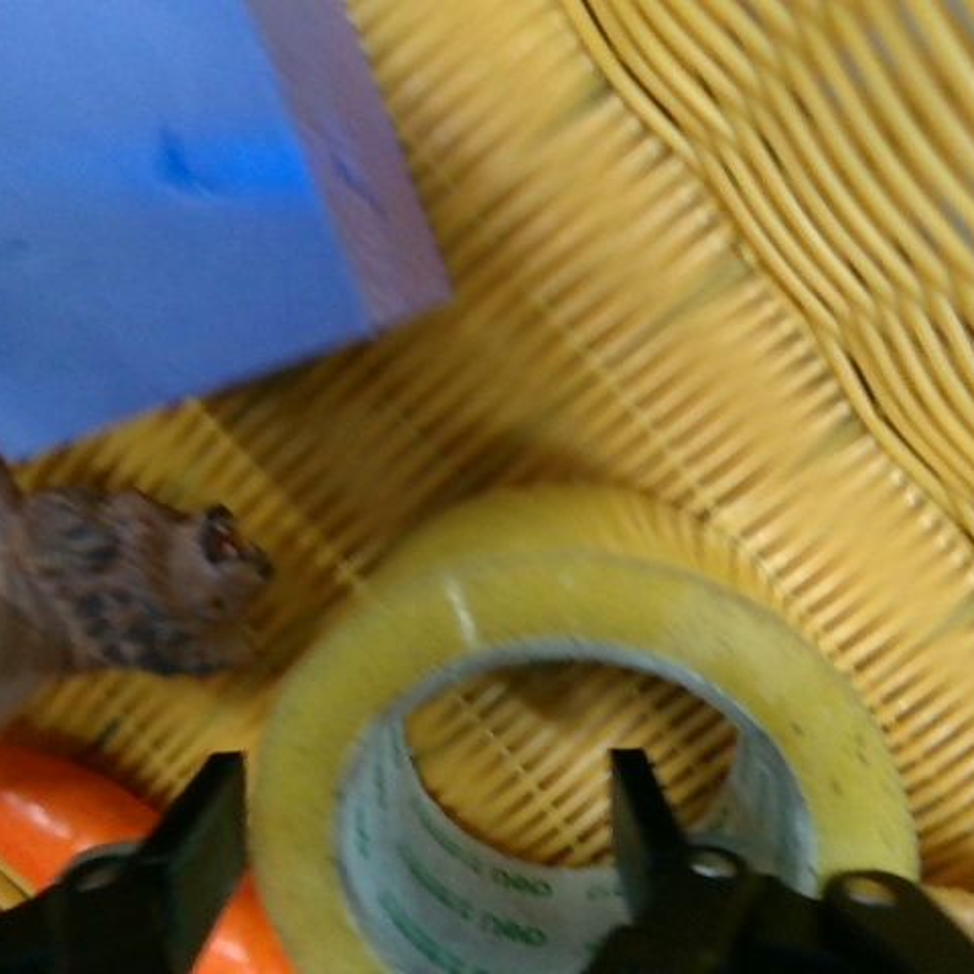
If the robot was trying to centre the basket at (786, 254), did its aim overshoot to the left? yes
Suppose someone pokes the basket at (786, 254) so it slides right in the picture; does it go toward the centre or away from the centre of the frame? away from the centre
